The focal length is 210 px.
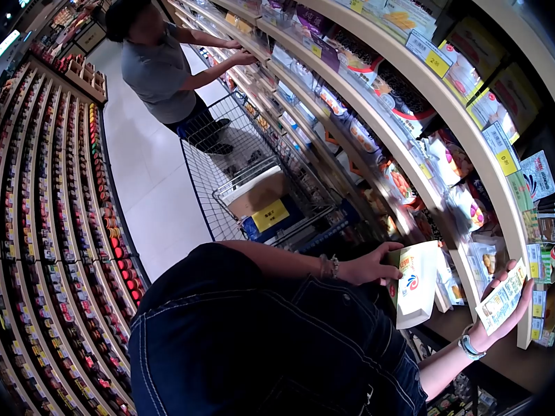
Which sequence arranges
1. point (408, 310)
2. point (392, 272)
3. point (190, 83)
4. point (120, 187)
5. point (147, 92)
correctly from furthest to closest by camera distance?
point (120, 187), point (190, 83), point (147, 92), point (408, 310), point (392, 272)

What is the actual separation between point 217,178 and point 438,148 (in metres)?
1.212

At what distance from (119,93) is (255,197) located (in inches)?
114.12

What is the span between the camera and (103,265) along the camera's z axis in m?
1.215

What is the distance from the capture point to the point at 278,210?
945mm

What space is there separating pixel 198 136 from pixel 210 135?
3.10 inches

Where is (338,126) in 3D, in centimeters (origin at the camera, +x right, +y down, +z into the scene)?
(20.1, -26.4, 64.3)

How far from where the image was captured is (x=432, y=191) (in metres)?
0.381

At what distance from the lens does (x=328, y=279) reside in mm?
309

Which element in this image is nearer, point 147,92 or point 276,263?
point 276,263

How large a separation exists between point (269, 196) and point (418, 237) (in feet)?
1.988

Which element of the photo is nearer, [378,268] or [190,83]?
[378,268]

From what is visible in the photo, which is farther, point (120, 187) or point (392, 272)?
point (120, 187)

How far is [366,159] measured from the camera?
0.621 metres

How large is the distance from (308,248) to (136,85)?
924 mm

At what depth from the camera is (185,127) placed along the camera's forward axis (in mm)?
980

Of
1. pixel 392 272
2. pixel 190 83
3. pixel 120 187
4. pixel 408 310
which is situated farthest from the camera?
pixel 120 187

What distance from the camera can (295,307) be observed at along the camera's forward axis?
0.191 metres

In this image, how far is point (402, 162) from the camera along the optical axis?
0.419 metres

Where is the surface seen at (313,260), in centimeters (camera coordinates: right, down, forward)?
(5.8, 8.4, 33.2)

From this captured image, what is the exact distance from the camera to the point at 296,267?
321mm

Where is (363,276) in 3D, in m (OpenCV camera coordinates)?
(0.130, 0.102, 0.292)

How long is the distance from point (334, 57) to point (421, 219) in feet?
1.554
